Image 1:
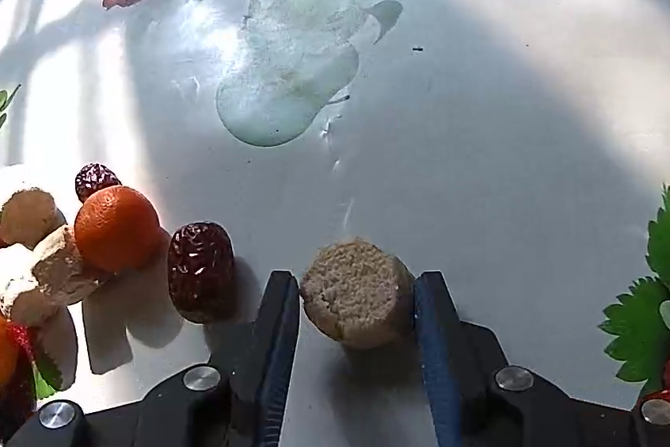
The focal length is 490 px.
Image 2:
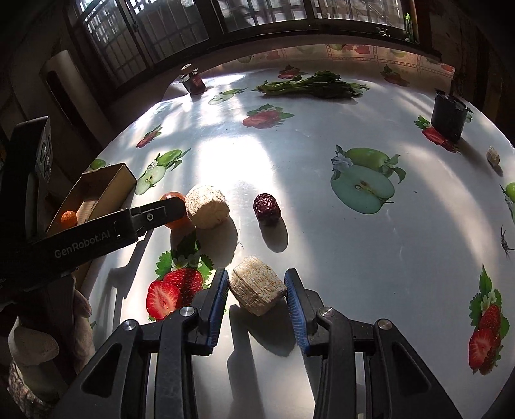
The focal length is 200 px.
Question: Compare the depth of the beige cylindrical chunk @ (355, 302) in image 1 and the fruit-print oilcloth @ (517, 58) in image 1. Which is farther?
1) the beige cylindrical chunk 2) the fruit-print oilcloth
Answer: 2

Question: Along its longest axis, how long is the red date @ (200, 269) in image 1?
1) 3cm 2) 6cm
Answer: 1

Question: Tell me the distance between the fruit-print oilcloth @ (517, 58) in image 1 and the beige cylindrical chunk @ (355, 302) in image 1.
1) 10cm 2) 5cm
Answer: 1

